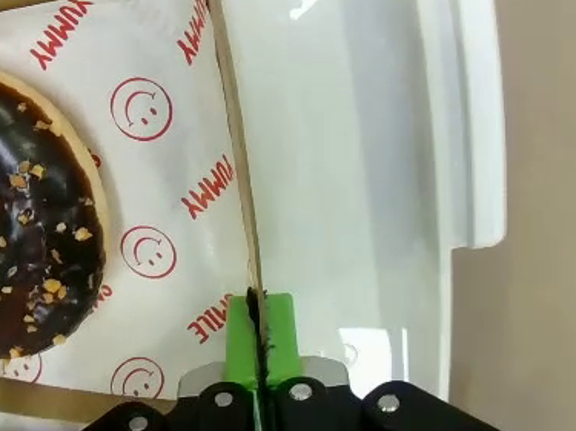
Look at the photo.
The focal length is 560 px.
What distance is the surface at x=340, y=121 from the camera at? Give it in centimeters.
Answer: 15.1 centimeters
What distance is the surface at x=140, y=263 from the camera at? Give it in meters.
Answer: 0.165 meters
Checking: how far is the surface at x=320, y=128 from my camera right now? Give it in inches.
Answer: 6.0 inches
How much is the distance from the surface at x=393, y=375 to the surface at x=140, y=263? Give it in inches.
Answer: 3.7 inches
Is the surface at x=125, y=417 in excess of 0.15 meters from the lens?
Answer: No
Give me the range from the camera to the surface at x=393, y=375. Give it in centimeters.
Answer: 18.9 centimeters
